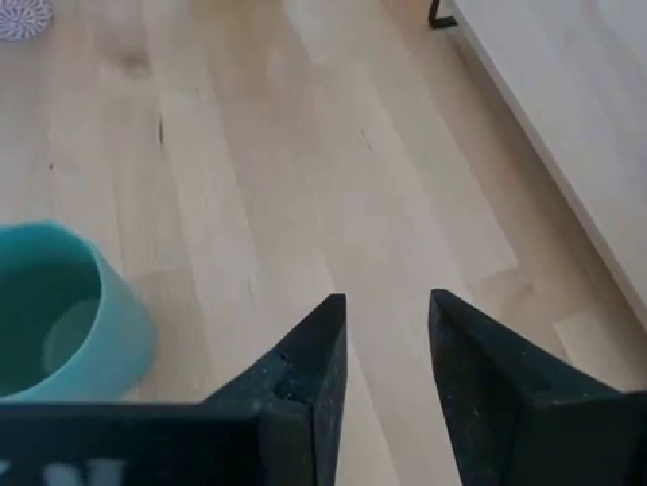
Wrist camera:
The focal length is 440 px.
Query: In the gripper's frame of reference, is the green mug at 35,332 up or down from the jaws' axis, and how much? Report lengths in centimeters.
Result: down by 9.2
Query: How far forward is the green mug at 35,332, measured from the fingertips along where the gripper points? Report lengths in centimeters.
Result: 13.9
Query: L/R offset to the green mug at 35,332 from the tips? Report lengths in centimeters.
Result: left by 20.5
